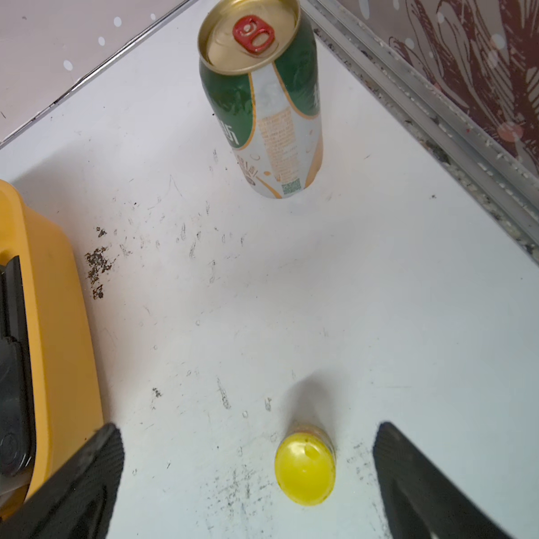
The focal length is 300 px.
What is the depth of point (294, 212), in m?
0.245
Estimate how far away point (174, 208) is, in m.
0.277
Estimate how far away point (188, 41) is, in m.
0.333
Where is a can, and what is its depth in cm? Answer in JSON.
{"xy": [257, 43], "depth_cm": 15.0}
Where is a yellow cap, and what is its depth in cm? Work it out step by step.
Position in the image: (305, 459)
Edges: (275, 468), (335, 468)
Apparent size = 335 − 275 = 60 px
Physical size ≈ 3.2 cm
Depth = focal length × physical size / apparent size = 300 × 3.2 / 60 = 16.0 cm
